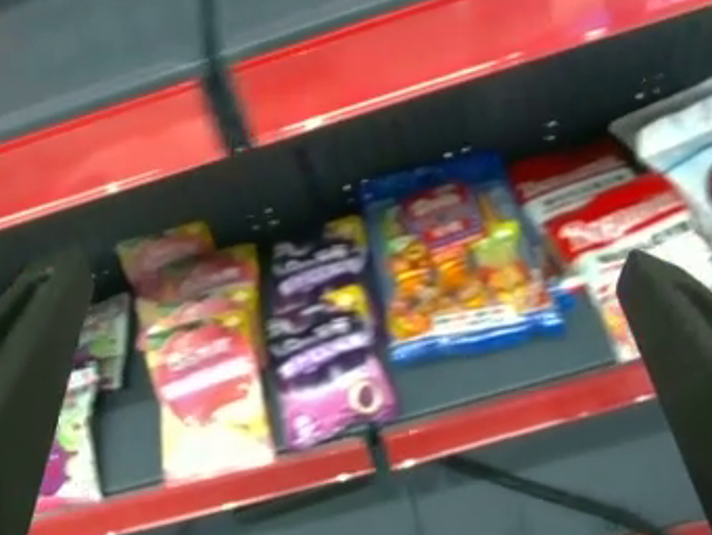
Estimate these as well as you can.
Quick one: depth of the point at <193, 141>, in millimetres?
The z-distance from the camera to the point at <193, 141> is 339 mm.
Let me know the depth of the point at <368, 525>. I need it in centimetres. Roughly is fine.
Relative to the camera, the point at <368, 525> sits at a depth of 97 cm.
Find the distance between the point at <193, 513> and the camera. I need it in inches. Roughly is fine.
From the lens, the point at <193, 513> is about 26 in away.
